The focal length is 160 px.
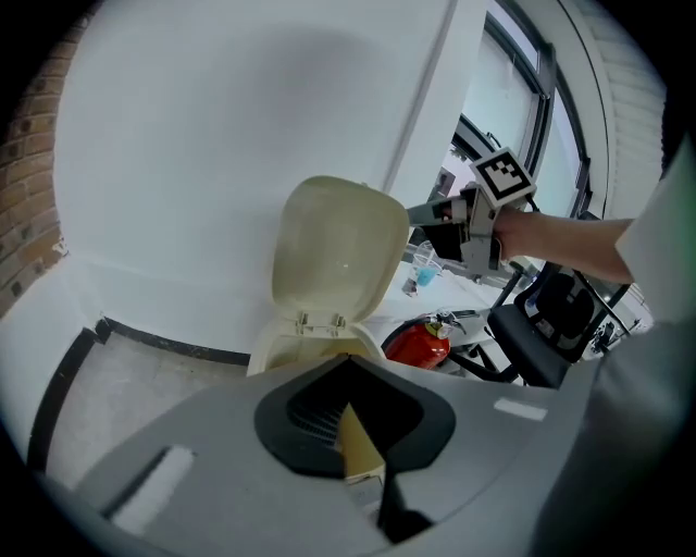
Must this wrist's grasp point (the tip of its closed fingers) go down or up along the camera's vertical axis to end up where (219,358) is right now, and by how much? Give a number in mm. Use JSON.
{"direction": "down", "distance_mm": 230}

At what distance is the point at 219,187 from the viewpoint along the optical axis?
236 millimetres

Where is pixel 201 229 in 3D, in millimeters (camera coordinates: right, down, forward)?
(-297, -95, 262)

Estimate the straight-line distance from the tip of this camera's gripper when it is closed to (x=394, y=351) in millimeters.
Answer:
318

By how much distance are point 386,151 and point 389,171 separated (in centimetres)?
3.9

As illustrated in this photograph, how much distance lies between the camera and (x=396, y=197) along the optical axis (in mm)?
301

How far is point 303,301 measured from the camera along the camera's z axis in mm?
269

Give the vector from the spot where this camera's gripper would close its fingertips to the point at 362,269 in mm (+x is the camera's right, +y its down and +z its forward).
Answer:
(16, -64, 151)

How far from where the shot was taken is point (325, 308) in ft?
0.93

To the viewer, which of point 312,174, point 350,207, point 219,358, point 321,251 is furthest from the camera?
point 219,358

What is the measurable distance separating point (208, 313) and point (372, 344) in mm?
420

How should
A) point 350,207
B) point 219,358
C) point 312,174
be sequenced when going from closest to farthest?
1. point 350,207
2. point 312,174
3. point 219,358

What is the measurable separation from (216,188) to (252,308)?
0.925ft

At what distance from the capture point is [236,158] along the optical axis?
0.22 meters

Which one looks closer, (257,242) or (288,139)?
(288,139)

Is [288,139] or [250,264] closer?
[288,139]

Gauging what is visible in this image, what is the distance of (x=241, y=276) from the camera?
1.101 ft

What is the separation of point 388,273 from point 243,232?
0.950 feet

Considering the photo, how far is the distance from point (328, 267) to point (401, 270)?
1.586ft

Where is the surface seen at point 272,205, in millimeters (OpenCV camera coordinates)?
(-142, -133, 280)

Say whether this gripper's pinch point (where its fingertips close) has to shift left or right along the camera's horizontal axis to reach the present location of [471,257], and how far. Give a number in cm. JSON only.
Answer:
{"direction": "right", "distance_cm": 16.3}

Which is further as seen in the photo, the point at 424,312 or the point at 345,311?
the point at 424,312

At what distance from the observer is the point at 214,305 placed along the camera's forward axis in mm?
346

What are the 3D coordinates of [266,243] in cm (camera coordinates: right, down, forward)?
(-16.6, -6.7, 31.4)

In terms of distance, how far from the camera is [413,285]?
499 millimetres

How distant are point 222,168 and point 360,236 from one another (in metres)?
0.28

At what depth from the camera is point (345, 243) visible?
0.24 metres
